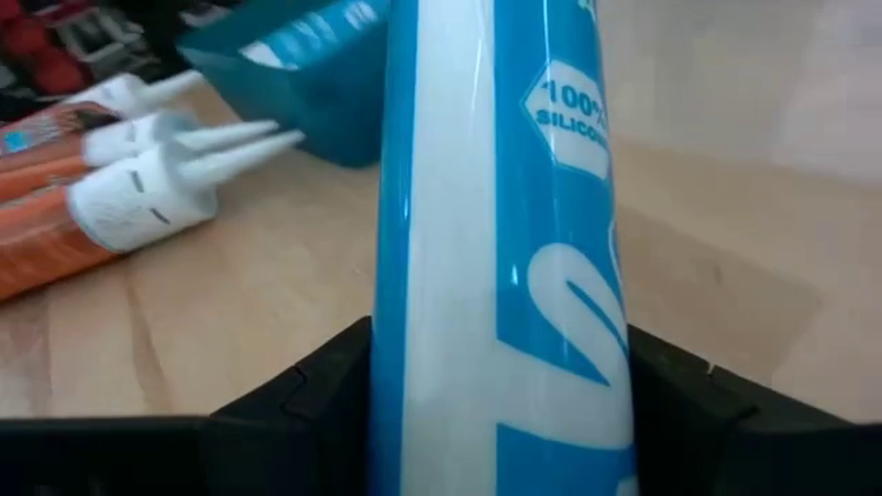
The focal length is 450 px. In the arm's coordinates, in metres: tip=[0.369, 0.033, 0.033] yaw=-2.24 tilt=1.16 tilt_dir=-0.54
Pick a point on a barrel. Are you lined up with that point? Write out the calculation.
Barrel: pixel (498, 317)
Where the gripper would land if it went straight down: (486, 326)
Gap right in the image ≈ 0.007 m
Gap up in the image ≈ -0.022 m (as if seen from straight overhead; perspective puts the point's pixel above the landing spot)
Image right, in the arm's axes = (cos(yaw), sin(yaw)) = (cos(-2.24), sin(-2.24)) = (-0.620, -0.784)
Image up, in the arm's axes = (-sin(yaw), cos(yaw)) = (0.784, -0.620)
Move = gap right × image right + gap up × image up = 0.007 × (-0.620, -0.784) + (-0.022) × (0.784, -0.620) = (-0.022, 0.008) m
Target = tip + move = (0.369, 0.033) + (-0.022, 0.008) = (0.347, 0.041) m
Length of the move = √((-0.022)² + 0.008²) = 0.023 m
Lined up (within 0.02 m)? 0.023 ≥ 0.02, so no
